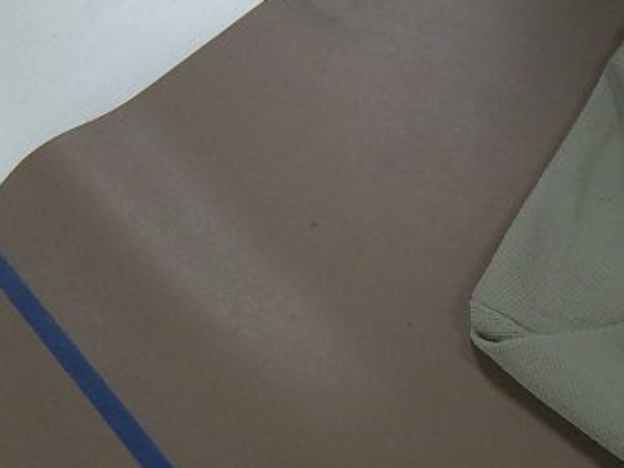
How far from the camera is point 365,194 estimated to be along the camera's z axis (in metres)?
0.417

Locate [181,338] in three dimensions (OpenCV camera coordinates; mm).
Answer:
(-58, 47, 399)

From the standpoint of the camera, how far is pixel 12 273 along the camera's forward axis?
1.400 feet

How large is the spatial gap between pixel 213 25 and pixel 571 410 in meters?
0.369

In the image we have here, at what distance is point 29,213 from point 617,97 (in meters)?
0.285

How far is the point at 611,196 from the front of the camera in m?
0.395

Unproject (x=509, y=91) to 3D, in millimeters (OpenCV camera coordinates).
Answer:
(96, -69, 429)

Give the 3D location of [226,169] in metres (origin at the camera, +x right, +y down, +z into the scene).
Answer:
(-0.040, -0.030, 0.434)

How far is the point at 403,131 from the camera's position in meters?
0.428

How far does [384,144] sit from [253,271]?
88 millimetres

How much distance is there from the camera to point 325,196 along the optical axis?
41.9 centimetres

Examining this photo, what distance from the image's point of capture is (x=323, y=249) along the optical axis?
16.04 inches

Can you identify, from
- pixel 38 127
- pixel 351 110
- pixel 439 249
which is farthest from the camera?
pixel 38 127

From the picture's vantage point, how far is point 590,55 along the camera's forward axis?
0.430 metres

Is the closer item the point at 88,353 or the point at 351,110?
the point at 88,353

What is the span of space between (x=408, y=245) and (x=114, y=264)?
0.136m

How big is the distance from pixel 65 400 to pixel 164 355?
46 mm

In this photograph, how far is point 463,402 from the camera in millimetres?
366

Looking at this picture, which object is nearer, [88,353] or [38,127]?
[88,353]

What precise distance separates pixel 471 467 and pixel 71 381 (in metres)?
0.179

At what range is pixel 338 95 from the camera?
0.442 metres

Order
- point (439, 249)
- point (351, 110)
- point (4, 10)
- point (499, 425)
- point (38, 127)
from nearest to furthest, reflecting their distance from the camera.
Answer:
point (499, 425) < point (439, 249) < point (351, 110) < point (38, 127) < point (4, 10)

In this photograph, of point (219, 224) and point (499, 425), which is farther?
point (219, 224)
